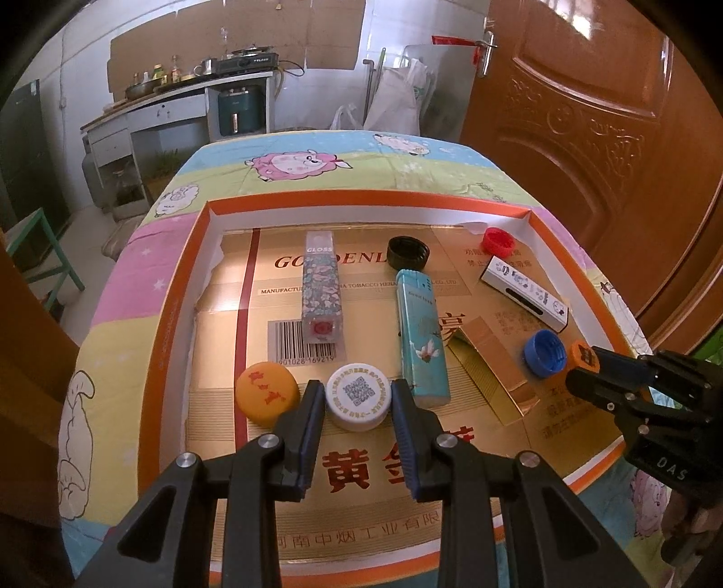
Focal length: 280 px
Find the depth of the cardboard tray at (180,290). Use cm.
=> Approximately 13.5 cm.
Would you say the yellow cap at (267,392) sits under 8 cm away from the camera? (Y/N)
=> N.
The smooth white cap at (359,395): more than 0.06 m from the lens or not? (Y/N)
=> Y.
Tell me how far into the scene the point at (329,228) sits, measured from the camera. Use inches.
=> Approximately 8.4 in.
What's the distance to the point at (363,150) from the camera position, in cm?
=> Approximately 35.2 cm.
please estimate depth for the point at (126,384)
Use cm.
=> Approximately 11.5 cm.
